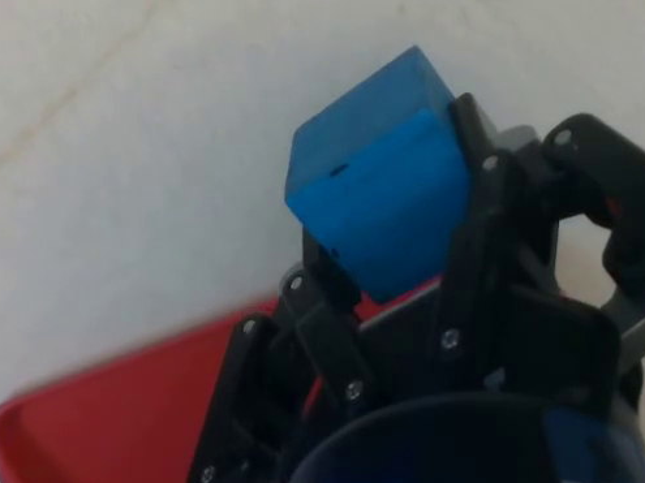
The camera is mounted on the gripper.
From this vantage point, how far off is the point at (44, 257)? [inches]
~17.7 in
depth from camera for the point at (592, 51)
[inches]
~15.2 in
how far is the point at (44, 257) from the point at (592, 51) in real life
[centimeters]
~30.8 cm
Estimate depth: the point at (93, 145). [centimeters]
~41.5 cm
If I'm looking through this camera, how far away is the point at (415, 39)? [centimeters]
~38.5 cm
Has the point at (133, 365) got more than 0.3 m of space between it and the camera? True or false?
true
